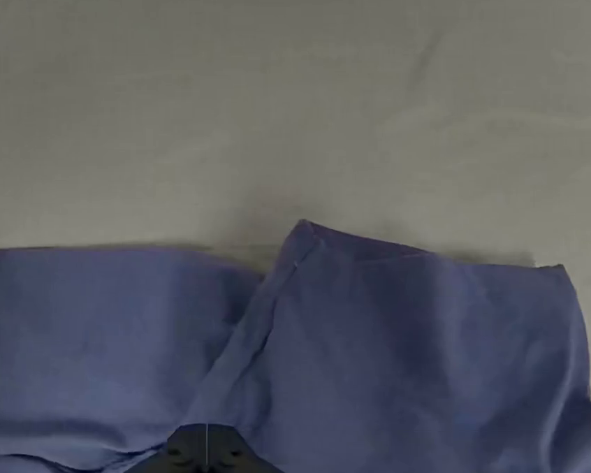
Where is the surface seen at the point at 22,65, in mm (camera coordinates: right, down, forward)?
(-231, -157, 270)

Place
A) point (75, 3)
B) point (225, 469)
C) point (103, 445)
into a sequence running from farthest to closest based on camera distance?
point (75, 3) > point (103, 445) > point (225, 469)

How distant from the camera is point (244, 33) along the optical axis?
291 millimetres

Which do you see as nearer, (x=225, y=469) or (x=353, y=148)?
(x=225, y=469)

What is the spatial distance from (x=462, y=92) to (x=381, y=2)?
0.117 m

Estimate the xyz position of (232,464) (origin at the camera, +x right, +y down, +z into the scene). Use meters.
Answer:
(-0.012, 0.050, 0.077)

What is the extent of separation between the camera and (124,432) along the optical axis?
181 mm

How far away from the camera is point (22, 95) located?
0.841 ft

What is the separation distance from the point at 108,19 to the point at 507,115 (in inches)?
13.51

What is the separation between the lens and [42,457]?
0.574 feet

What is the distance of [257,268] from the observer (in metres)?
0.221

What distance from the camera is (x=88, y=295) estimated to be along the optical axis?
0.204 metres

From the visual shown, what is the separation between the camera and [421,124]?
0.878ft

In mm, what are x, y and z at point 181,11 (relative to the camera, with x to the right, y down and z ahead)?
(-90, -197, 300)

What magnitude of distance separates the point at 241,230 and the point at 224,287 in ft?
0.118

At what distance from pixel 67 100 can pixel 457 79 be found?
0.303 metres

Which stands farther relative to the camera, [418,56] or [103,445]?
[418,56]

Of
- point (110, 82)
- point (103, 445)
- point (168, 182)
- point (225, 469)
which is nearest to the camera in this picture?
point (225, 469)

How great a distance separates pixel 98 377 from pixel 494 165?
0.288m

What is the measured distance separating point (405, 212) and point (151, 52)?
224 mm

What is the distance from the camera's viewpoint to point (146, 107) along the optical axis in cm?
25.6

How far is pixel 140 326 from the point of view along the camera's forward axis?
20.0 cm

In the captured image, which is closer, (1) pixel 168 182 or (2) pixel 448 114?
(1) pixel 168 182
